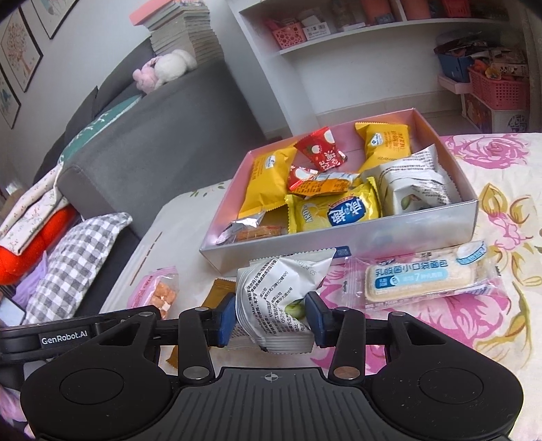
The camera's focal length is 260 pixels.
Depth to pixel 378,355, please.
14.1 cm

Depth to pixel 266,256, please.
22.1 cm

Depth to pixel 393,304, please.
16.0 cm

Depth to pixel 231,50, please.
90.6 cm

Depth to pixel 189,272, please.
29.4 cm

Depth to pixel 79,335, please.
11.4 cm

